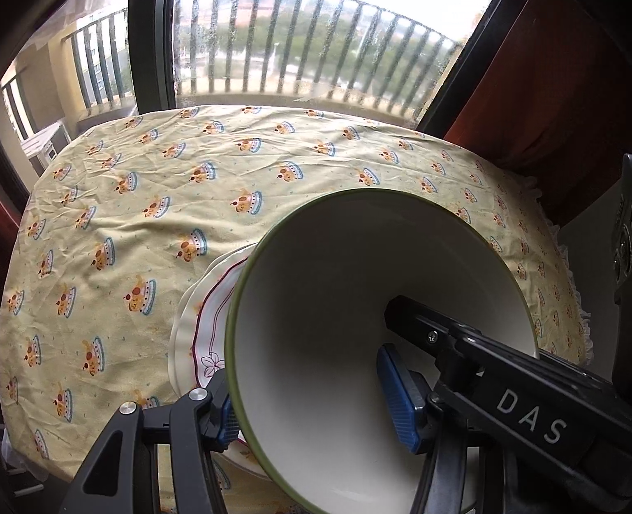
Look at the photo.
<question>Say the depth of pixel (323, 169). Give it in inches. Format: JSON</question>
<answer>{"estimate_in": 13.7}</answer>
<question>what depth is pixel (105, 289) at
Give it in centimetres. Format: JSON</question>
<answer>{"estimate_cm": 19.8}</answer>
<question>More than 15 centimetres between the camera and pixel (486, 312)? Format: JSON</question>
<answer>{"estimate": false}</answer>
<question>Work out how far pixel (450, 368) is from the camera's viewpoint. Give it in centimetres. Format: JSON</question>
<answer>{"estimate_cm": 6.1}</answer>
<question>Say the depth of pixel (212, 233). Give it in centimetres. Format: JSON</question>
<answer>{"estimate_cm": 25.6}</answer>
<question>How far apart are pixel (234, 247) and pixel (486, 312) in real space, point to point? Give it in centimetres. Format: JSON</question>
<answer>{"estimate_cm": 23.0}</answer>
